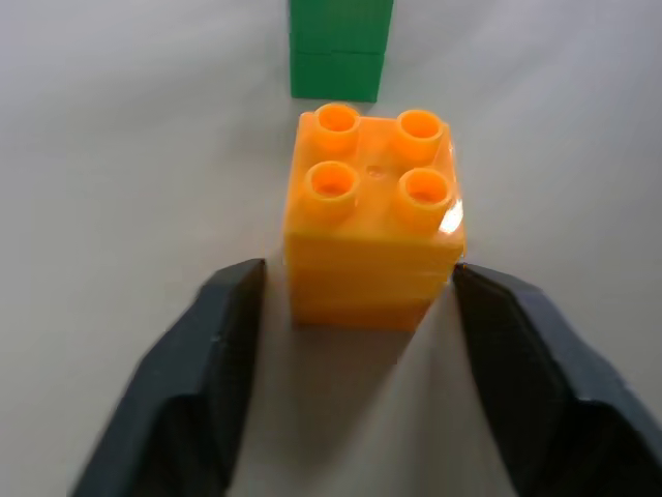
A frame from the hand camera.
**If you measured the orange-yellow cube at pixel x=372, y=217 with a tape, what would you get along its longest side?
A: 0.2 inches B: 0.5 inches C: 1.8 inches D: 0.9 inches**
C

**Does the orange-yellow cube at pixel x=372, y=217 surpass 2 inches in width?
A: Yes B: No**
B

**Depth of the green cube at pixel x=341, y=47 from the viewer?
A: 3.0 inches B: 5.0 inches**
B

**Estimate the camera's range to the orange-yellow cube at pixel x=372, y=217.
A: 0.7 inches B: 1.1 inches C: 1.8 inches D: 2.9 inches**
D

